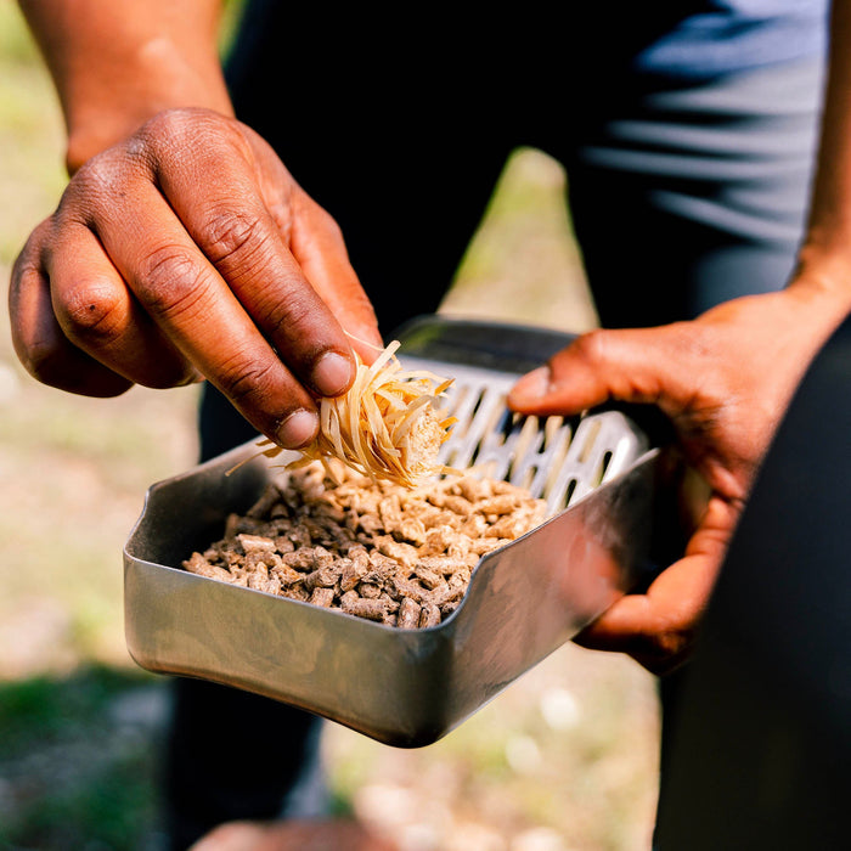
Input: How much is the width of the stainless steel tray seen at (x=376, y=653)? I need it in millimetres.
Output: Approximately 112 millimetres.
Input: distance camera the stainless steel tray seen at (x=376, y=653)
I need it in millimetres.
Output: Approximately 379 millimetres.
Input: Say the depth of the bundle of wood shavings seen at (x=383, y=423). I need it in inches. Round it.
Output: Approximately 18 inches.
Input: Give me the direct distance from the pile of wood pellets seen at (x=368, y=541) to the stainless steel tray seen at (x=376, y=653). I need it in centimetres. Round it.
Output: Approximately 9 centimetres.
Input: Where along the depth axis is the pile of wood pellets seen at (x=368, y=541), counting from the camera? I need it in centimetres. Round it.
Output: Approximately 46 centimetres.
